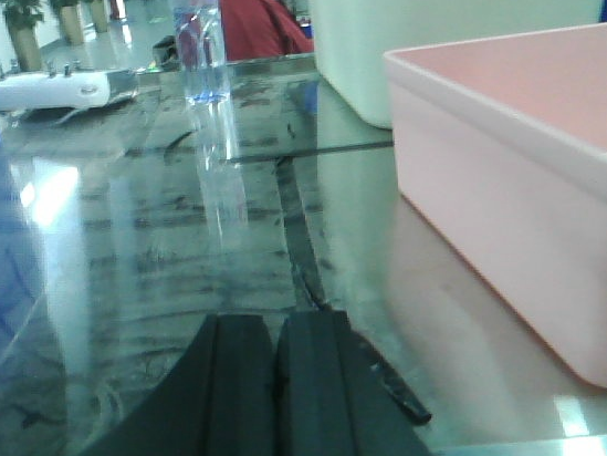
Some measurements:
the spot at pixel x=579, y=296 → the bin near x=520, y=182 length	2.0 in
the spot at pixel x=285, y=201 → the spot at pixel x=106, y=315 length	6.4 in
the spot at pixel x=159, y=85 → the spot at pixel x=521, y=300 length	25.7 in
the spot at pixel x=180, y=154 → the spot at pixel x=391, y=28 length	8.7 in
